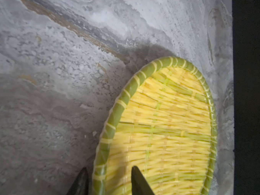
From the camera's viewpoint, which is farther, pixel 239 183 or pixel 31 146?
pixel 239 183

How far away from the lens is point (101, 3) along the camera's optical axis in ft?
0.327

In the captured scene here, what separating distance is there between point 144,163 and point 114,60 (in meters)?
0.090

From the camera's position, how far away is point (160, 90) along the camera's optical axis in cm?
12.4

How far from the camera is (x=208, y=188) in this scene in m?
0.177

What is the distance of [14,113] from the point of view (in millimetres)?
63

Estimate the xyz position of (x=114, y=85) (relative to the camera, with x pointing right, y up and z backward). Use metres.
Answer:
(-0.014, 0.009, -0.109)

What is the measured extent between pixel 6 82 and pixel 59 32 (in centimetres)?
4.3

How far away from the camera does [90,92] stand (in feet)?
0.310

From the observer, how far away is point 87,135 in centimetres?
9.3

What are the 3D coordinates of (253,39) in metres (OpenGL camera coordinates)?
(0.162, 0.072, -0.204)

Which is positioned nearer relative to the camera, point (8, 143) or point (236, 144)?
point (8, 143)

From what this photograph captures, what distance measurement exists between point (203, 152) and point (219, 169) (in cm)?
13.3

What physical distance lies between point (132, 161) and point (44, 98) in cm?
8.2

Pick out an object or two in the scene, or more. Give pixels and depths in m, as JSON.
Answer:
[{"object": "plate", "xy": [164, 137], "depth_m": 0.139}]

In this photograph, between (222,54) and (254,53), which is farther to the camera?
(222,54)

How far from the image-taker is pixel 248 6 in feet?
0.668

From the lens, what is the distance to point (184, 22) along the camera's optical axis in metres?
0.179
